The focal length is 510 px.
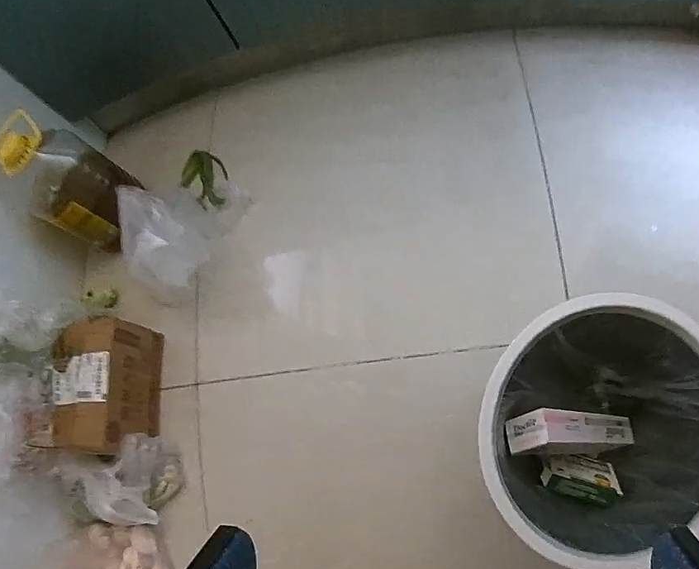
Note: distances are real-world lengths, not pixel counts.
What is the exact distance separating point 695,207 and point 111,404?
2.949 ft

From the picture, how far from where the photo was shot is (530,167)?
701mm

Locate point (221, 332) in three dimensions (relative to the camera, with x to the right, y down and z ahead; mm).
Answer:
(-203, 68, 770)

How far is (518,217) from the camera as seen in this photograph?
0.683m

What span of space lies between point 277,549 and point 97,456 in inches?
12.15

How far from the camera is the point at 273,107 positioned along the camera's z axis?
876 millimetres

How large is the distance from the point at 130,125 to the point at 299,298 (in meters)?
0.614

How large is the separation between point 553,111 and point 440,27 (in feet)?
0.802

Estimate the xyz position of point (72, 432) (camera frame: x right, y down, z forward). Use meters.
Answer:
(-0.424, 0.193, 0.646)

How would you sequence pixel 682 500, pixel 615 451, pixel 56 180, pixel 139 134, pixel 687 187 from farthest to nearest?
pixel 139 134, pixel 56 180, pixel 687 187, pixel 615 451, pixel 682 500

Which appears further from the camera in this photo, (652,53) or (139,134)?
(139,134)

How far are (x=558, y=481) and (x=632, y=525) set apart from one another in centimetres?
10.5

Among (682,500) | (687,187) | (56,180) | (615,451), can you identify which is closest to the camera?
(682,500)

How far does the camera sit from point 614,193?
65.3 centimetres

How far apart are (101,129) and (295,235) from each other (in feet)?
1.940

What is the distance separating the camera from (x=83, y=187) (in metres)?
0.740

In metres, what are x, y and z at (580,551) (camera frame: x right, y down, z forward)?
(0.187, 0.218, 0.339)

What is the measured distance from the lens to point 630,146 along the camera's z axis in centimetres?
66.6

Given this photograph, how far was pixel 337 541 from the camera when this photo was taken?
0.625m

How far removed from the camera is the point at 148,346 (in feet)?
2.487

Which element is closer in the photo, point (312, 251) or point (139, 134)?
point (312, 251)

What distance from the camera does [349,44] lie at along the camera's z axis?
825 millimetres
